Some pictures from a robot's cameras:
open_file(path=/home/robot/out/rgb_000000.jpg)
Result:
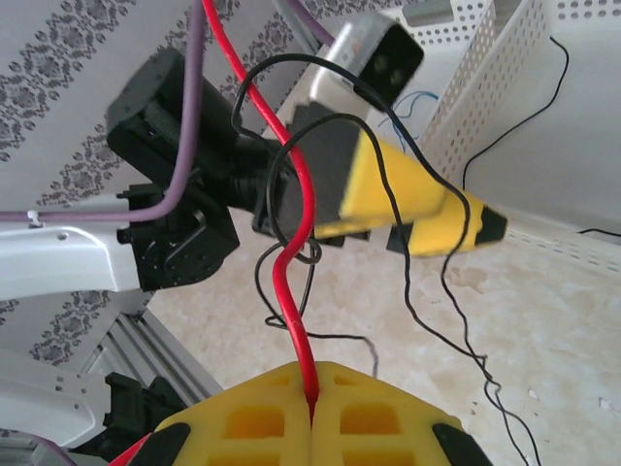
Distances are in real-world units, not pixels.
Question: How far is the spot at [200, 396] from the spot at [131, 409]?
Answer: 12.0 cm

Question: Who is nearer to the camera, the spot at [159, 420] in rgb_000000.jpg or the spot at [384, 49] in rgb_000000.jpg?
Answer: the spot at [384, 49] in rgb_000000.jpg

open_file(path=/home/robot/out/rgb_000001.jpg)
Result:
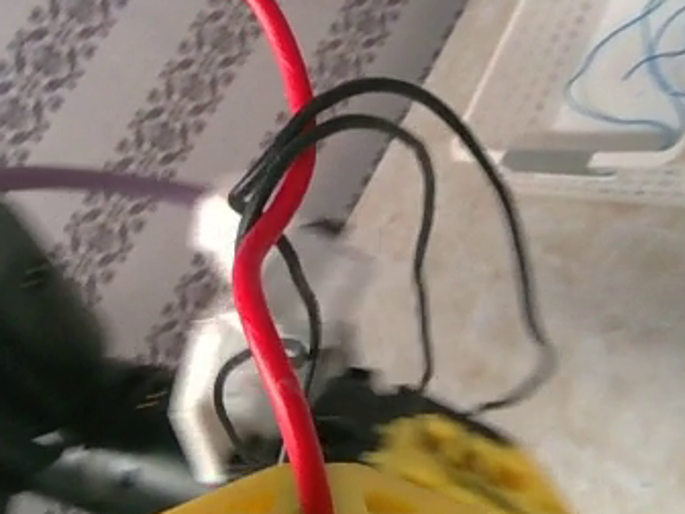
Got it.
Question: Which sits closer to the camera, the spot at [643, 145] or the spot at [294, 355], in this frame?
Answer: the spot at [294, 355]

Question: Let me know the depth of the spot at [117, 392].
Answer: 27.1 cm

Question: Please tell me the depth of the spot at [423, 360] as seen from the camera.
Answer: 66.9 cm

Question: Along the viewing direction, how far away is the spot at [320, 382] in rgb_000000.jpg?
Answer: 7.9 cm

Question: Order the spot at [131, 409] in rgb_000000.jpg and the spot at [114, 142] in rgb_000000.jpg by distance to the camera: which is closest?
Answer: the spot at [114, 142] in rgb_000000.jpg

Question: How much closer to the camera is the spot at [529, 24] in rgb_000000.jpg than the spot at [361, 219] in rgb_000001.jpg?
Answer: 35.9 cm

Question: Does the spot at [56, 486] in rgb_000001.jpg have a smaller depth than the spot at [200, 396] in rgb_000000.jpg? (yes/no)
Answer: yes

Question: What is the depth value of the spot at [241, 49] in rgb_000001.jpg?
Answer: 83.3 cm

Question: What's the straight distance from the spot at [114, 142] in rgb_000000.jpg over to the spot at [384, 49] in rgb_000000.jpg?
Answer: 16.4 cm

